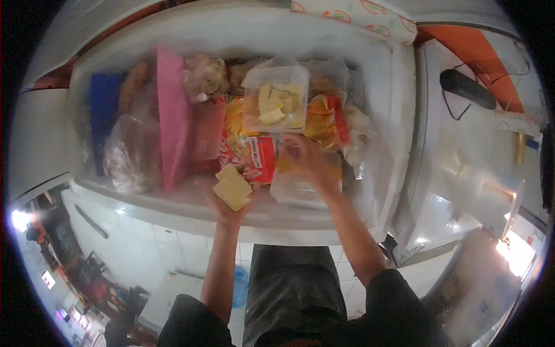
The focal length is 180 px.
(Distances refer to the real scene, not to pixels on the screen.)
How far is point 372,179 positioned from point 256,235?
0.373 meters

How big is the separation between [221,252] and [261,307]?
248 mm

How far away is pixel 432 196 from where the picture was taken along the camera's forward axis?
14.65 inches

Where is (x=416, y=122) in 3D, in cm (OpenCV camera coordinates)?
(38.8, -13.3, 39.3)

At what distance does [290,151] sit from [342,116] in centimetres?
22.0

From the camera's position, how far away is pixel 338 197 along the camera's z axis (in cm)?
34.5

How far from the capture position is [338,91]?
18.87 inches

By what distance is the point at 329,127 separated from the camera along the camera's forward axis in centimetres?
49.5

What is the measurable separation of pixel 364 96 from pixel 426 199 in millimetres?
385

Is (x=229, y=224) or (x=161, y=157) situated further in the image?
(x=161, y=157)

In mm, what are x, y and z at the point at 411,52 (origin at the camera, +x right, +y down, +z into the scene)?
(381, -342, 333)

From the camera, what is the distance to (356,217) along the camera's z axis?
1.101ft

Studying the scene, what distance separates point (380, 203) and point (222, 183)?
1.411ft

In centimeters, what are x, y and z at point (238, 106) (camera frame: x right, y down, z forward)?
(-13.5, -19.5, 51.9)

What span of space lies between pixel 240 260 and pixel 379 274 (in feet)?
4.631

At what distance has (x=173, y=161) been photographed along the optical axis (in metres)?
0.491

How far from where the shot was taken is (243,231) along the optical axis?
476 millimetres

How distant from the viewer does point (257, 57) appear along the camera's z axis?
57.9 cm

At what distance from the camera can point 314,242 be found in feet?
1.494
